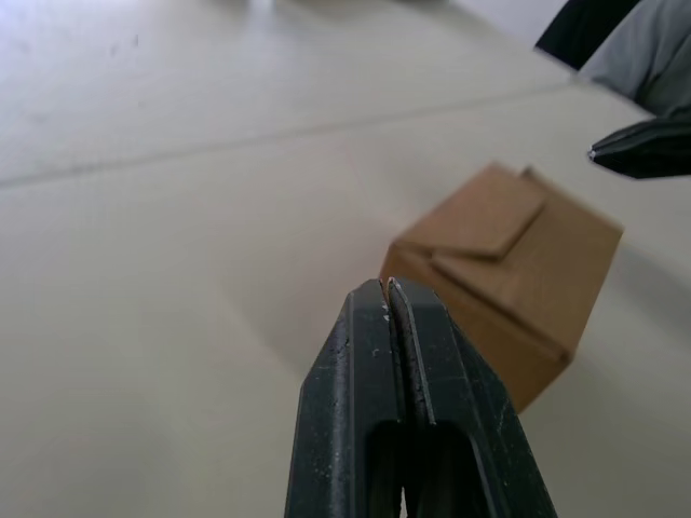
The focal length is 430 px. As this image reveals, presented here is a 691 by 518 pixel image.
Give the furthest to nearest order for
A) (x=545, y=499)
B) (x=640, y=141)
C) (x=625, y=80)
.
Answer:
(x=625, y=80) → (x=640, y=141) → (x=545, y=499)

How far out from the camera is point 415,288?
0.267ft

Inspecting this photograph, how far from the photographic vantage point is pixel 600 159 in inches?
9.45

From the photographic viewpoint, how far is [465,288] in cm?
13.6

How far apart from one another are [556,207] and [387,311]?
150 millimetres

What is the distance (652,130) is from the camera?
0.233m

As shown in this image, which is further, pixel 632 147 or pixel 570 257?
pixel 632 147

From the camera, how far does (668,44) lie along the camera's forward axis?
79.1 cm

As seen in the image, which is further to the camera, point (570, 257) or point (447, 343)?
point (570, 257)

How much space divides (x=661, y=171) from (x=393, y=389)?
25.3 centimetres

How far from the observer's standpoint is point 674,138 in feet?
0.745

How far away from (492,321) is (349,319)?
7.3cm

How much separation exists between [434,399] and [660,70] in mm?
1032

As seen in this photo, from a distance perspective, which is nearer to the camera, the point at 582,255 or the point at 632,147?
the point at 582,255

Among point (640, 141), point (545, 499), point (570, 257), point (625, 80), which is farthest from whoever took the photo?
point (625, 80)

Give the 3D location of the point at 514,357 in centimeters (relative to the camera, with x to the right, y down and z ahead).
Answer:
(5.2, 3.1, 13.2)

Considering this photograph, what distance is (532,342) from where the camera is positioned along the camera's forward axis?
127 millimetres

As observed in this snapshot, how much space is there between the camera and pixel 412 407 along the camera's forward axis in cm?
6.0

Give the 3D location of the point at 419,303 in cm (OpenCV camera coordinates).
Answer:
(1.3, 0.8, 7.5)

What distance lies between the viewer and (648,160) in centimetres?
23.4

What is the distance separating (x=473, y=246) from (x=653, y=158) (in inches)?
6.34

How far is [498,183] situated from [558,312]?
0.265 feet

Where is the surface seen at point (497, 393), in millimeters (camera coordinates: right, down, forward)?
(22, 20, 63)
